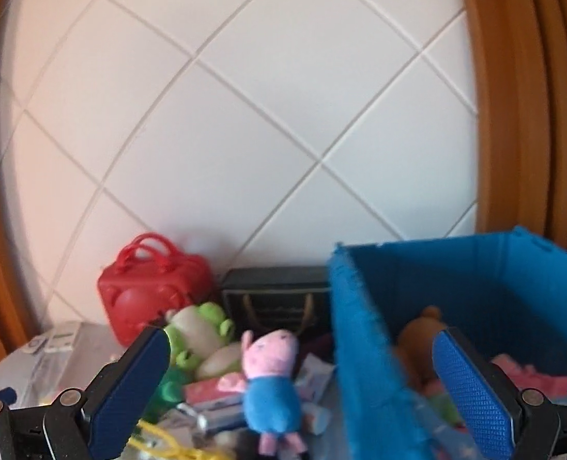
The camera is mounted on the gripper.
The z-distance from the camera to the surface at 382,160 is 76.1 cm.
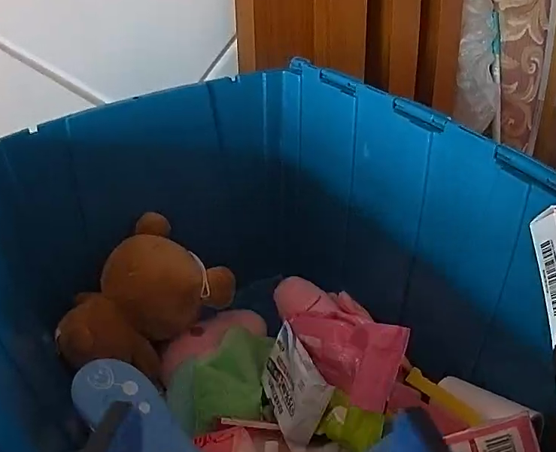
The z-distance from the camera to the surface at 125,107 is 45.5 cm.
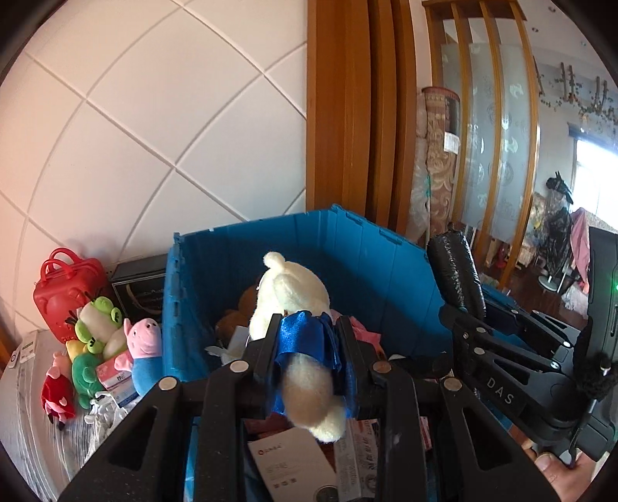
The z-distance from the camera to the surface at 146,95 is 43.3 cm.
